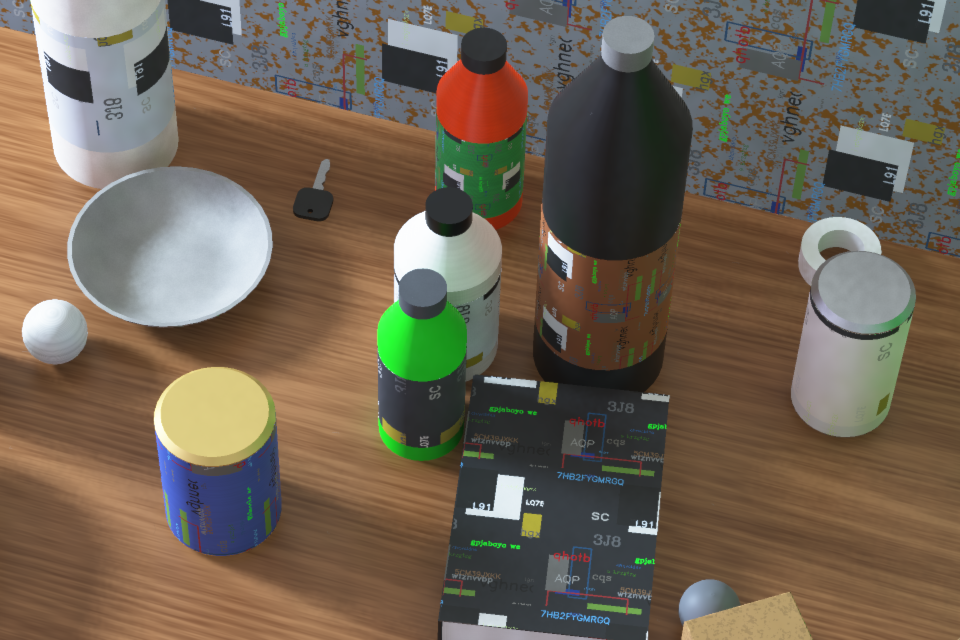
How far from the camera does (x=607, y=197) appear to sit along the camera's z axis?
5.416 ft

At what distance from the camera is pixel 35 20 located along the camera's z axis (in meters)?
1.823

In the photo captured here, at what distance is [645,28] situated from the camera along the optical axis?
1.603 metres

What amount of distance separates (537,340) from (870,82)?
16.47 inches

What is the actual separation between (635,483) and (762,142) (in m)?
0.503

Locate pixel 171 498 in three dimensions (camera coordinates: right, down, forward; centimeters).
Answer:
(-19.2, 11.1, 171.2)

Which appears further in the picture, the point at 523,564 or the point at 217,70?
the point at 217,70

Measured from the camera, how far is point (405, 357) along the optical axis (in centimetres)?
170.9

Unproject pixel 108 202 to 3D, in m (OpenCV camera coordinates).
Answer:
(-0.255, -0.081, 1.888)

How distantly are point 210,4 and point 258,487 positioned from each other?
65.4cm

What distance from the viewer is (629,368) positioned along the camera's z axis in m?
1.794

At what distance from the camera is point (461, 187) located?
187.4cm

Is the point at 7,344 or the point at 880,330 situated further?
the point at 7,344

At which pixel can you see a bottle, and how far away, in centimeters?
(611, 217), 166.5 centimeters

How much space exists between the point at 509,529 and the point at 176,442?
0.219 meters

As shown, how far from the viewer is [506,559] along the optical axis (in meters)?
1.713

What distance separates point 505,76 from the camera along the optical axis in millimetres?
1815

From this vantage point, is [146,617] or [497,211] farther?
[497,211]
